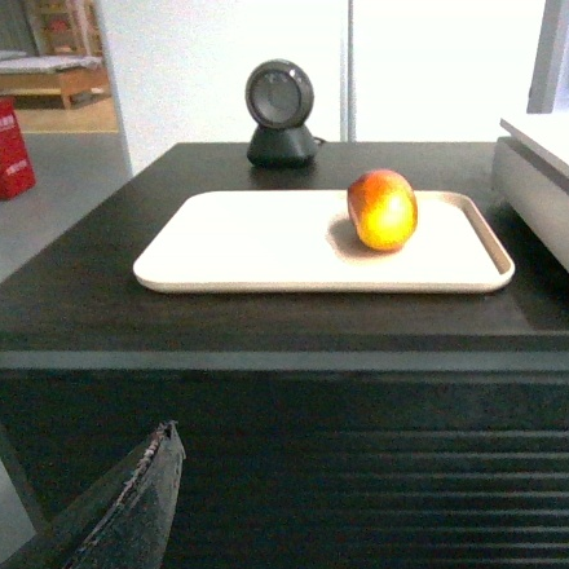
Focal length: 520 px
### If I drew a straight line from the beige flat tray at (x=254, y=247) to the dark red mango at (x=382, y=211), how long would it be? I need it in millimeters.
124 millimeters

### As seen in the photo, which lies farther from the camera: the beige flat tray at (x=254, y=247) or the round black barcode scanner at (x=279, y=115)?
the round black barcode scanner

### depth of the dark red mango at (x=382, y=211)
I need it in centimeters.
43.9 centimeters

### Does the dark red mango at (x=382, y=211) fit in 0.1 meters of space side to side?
yes

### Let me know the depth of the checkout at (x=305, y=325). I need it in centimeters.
36.5 centimeters

